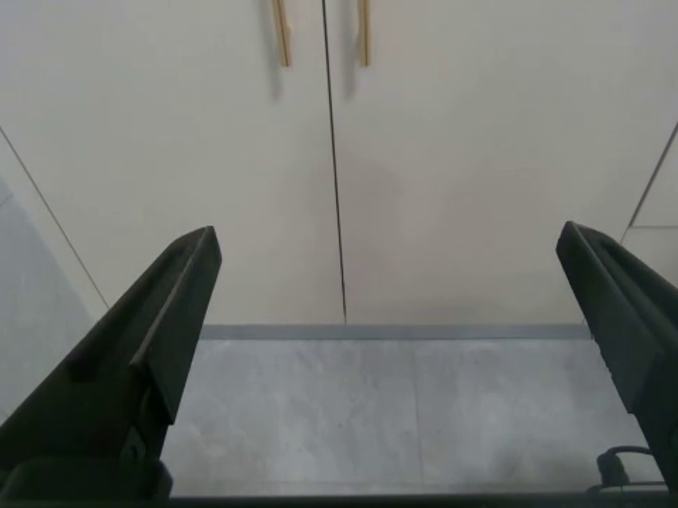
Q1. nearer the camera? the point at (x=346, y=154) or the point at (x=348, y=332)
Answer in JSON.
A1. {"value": "point at (x=346, y=154)"}

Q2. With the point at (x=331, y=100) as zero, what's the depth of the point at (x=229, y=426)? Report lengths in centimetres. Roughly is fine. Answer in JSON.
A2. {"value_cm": 26}

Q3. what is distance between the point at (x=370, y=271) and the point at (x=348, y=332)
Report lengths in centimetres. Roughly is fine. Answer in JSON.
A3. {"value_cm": 20}

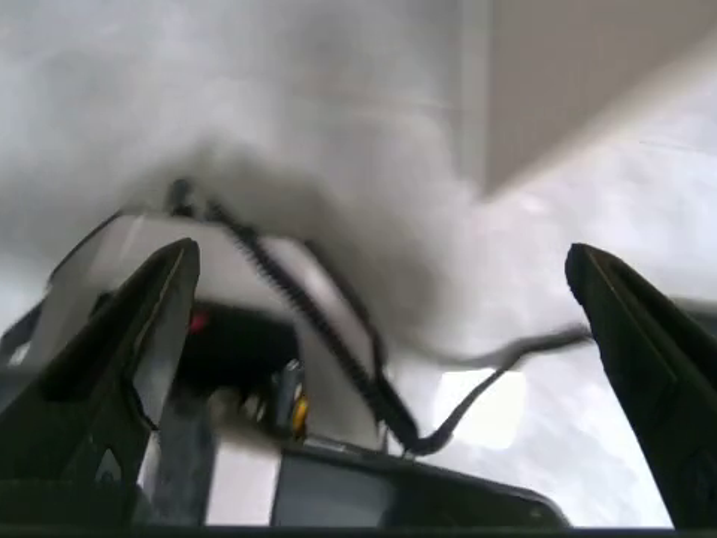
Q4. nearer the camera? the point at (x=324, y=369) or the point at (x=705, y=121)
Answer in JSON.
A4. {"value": "point at (x=324, y=369)"}

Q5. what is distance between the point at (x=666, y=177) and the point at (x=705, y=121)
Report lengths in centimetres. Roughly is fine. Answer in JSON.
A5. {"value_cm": 10}

